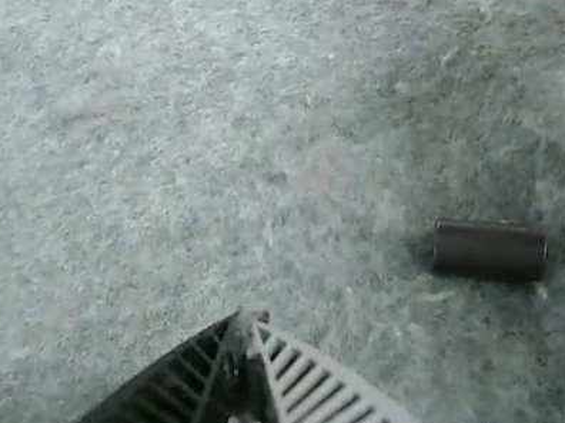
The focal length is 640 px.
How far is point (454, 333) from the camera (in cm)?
20.5
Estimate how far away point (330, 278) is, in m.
0.226
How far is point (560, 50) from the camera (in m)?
0.266
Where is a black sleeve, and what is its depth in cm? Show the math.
Position in the image: (491, 249)
Endpoints: (486, 279), (493, 221)
Apparent size = √((493 - 486)² + (279 - 221)²) = 58 px
Physical size ≈ 1.9 cm
Depth = focal length × physical size / apparent size = 640 × 1.9 / 58 = 21.0 cm
